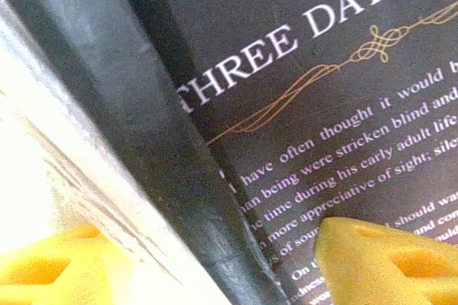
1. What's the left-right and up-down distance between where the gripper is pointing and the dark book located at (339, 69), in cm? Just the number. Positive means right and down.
+2.0, -4.9
